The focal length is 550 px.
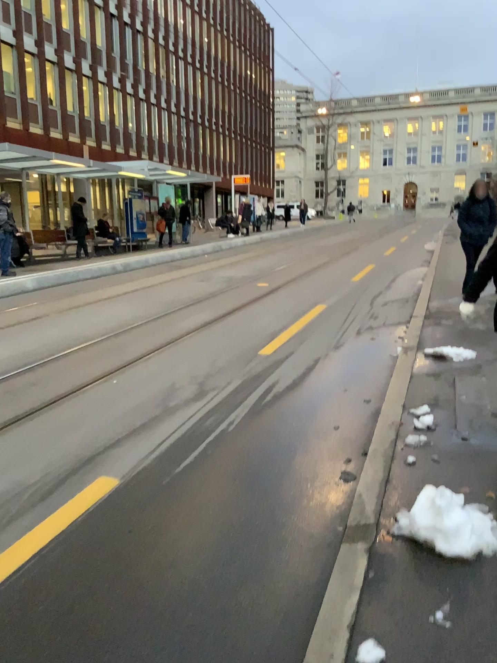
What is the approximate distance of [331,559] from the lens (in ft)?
7.88

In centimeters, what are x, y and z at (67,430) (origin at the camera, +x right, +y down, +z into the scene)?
(-132, 77, 403)

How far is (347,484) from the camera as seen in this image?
3041 millimetres

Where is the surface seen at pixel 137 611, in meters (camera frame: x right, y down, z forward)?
(-0.43, 1.12, 2.15)

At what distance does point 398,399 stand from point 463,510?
1831mm

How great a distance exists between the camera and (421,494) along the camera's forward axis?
251 centimetres

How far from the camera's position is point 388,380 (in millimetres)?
4777

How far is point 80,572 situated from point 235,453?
1336mm

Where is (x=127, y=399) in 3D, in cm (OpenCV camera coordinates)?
(-104, 64, 474)

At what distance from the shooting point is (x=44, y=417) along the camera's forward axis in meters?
4.33

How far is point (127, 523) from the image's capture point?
9.07 ft

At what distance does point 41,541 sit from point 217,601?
0.96 m

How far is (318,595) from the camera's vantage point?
86.3 inches

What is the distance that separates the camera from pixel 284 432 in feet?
12.6

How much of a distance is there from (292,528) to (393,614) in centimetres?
76

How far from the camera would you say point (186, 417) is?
4.23m

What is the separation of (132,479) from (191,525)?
652 millimetres
